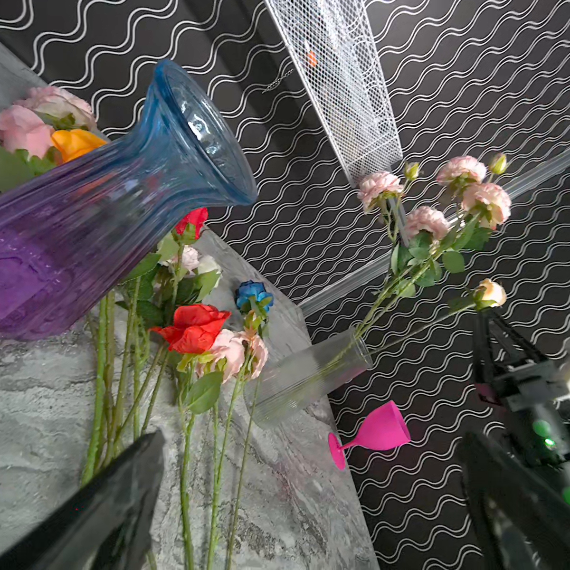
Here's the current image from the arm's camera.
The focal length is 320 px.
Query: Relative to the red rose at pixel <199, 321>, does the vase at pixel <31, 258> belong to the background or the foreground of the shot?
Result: the foreground
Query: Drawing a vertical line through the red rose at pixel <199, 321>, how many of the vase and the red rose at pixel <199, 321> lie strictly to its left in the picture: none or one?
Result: one
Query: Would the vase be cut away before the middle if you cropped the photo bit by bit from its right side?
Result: no
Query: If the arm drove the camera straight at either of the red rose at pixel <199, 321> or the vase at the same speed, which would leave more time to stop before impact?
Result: the red rose
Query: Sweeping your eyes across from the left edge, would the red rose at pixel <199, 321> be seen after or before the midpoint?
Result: before
